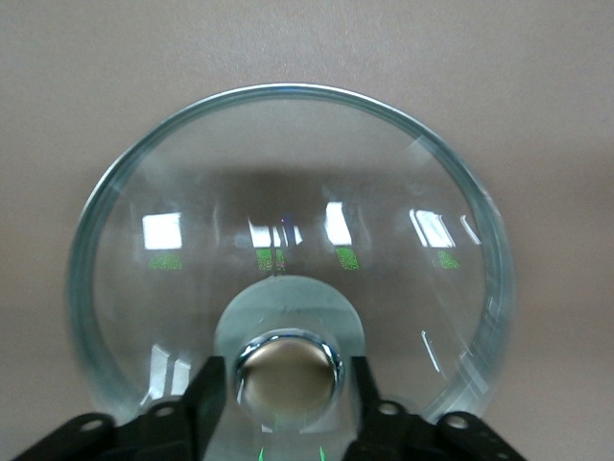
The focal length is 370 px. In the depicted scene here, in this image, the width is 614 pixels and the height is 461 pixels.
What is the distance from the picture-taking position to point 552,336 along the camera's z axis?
229mm

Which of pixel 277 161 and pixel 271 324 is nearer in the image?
pixel 271 324

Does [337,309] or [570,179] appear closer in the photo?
[337,309]

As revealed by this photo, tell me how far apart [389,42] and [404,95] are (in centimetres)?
2.6

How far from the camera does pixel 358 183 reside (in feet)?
0.64

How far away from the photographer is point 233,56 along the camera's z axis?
17.7 cm

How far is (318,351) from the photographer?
0.453ft

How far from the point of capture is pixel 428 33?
17.8cm

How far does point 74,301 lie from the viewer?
0.648 ft

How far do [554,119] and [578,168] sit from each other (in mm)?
31

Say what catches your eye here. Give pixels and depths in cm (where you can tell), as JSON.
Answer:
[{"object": "glass lid", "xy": [193, 240]}, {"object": "knob", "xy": [286, 370], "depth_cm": 13.8}]

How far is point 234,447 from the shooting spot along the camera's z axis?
0.699 ft

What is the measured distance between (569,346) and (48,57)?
0.33 metres

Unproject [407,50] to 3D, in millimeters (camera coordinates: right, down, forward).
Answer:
(47, -90, 180)

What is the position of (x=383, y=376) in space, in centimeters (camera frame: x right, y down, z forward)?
(4.5, 8.7, 22.7)

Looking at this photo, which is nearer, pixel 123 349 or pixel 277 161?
pixel 277 161

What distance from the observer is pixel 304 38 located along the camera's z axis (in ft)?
0.58

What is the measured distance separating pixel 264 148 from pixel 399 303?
0.12m
